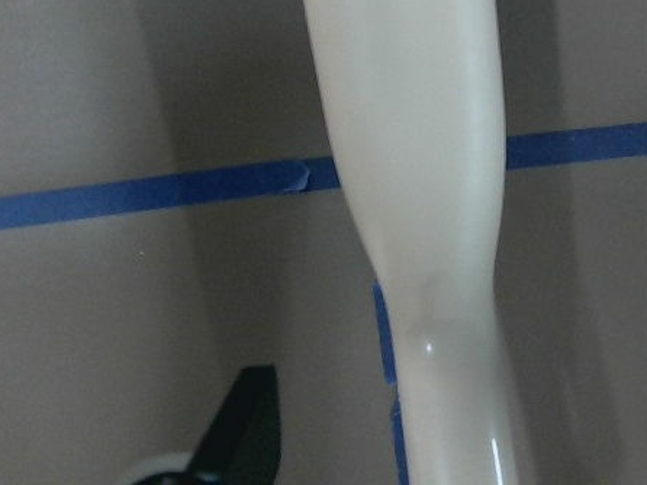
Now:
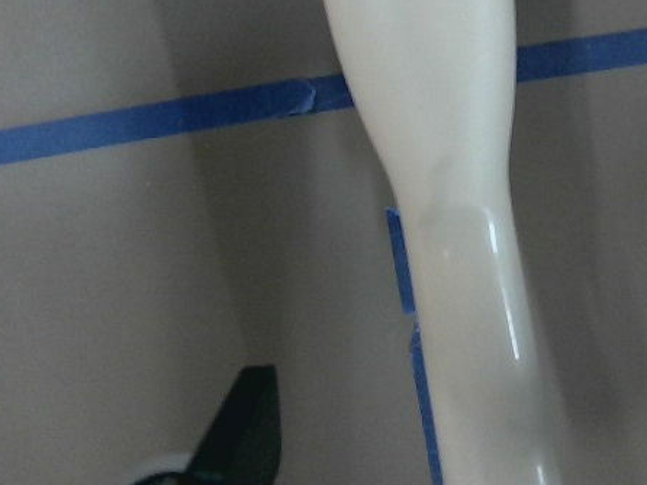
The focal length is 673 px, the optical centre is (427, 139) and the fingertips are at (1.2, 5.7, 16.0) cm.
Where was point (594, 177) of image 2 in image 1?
[573, 260]
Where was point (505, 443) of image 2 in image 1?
out of view
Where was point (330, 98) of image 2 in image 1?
[323, 177]
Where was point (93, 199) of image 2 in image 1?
[86, 265]
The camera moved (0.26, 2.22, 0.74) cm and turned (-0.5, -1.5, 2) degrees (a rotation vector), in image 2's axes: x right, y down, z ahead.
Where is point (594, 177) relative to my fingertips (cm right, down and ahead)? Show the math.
Same point in image 1: (573, 260)
Lens distortion: small
With the camera's turn undone = (573, 260) rotated by (0.5, 1.5, -2) degrees = (595, 249)
Parallax in y = 249 - 177 = 72 px
Pixels from centre = 249 - 139 = 110 px
Depth = (focal length * move down - pixels from centre * move ahead) / parallax = (673 * 2.22 - 110 * 0.74) / 72 = (1494.06 - 81.4) / 72 = 1412.66 / 72 = 19.6 cm
Right of the camera = (x - centre x) * depth / focal length = (594 - 427) * 19.6 / 673 = 4.9 cm
Down from the camera = (y - centre y) * depth / focal length = (177 - 139) * 19.6 / 673 = 1.1 cm
Offset = (right, down, depth) - fingertips = (4.9, 1.1, 19.6) - (1.2, 5.7, 16.0) = (3.7, -4.6, 3.6) cm
Would closing now pinch that exact spot? no
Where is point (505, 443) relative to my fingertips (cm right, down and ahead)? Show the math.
Same point in image 1: out of view, so can't triangulate
Depth by eye ≈ 14.2 cm
Right of the camera = (x - centre x) * depth / focal length = (505 - 427) * 14.2 / 673 = 1.6 cm
Down from the camera = (y - centre y) * depth / focal length = (443 - 139) * 14.2 / 673 = 6.4 cm
Offset = (right, down, depth) - fingertips = (1.6, 6.4, 14.2) - (1.2, 5.7, 16.0) = (0.4, 0.7, -1.8) cm
Would closing now pinch that exact spot? yes
